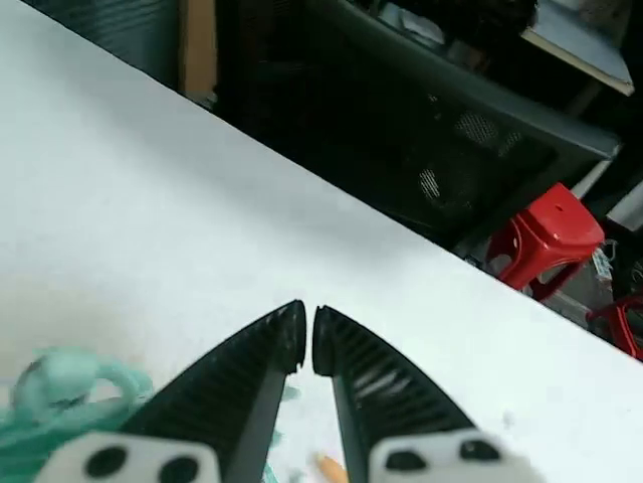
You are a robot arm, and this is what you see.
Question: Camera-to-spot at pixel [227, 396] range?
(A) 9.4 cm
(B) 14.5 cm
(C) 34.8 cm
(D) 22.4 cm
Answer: A

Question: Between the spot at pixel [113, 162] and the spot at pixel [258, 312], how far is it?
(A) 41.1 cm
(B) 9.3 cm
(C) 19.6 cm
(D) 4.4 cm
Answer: C

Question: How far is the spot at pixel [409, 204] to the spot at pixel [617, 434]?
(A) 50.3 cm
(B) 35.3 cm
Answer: B

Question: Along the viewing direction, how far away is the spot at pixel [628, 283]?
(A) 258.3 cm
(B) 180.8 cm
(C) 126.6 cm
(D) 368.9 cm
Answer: B

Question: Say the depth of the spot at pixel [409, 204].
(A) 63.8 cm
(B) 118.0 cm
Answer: A

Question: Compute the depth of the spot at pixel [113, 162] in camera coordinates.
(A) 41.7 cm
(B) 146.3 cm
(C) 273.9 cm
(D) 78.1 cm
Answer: A

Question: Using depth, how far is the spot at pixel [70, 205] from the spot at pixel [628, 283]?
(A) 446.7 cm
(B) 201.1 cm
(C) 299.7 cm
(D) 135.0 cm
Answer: B

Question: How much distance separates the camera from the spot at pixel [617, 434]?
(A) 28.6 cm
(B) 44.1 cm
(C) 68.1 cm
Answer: B

